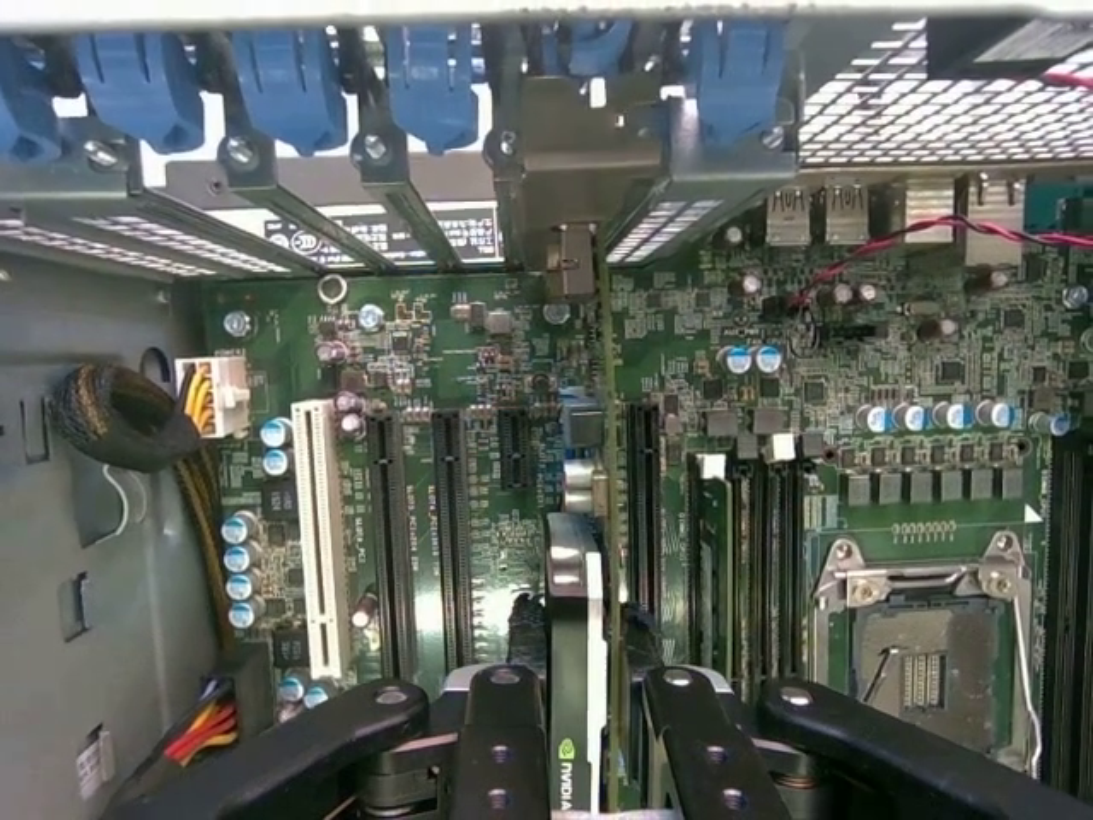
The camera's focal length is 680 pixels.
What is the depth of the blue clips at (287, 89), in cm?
8.7
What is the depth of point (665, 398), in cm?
21.7
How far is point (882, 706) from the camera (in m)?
0.228
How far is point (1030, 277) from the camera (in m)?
0.218
